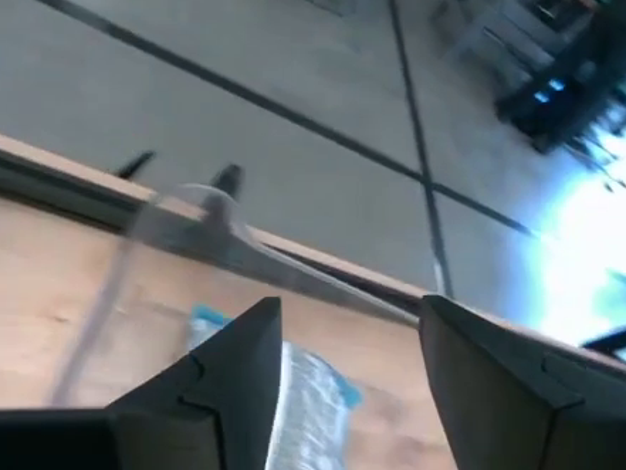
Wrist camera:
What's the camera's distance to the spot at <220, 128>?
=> 1.67 meters.
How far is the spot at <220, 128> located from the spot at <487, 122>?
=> 2.10 meters.
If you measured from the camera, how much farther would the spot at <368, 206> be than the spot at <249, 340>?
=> 1.82 meters.
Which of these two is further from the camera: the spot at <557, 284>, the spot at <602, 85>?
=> The spot at <602, 85>.
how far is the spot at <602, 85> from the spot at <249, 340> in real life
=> 3.62 meters.
